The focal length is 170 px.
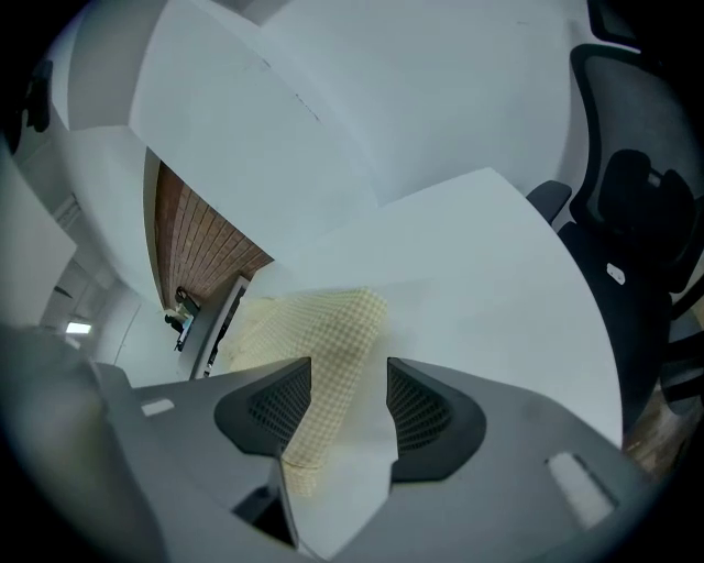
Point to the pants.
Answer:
[319, 326]

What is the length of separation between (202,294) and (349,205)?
2142 millimetres

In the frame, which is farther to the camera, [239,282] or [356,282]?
[239,282]

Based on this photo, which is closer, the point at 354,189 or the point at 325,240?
the point at 354,189

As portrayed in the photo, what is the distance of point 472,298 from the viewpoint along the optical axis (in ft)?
0.452

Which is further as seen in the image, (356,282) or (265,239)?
(265,239)

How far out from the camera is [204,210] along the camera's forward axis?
0.636 m

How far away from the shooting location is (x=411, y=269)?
203 mm

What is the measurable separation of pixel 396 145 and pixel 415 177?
0.086 m

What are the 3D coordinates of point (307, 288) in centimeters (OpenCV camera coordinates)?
(-8.6, 2.3, 32.5)

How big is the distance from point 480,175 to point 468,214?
0.112 meters

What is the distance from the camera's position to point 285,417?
0.076 metres

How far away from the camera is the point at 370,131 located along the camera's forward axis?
0.283 metres

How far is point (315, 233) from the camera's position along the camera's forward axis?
435 millimetres

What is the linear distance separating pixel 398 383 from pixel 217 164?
519 millimetres

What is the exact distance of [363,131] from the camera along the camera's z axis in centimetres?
28.4

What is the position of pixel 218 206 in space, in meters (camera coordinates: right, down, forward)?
(-0.387, -0.208, 0.390)

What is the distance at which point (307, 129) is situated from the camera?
232mm
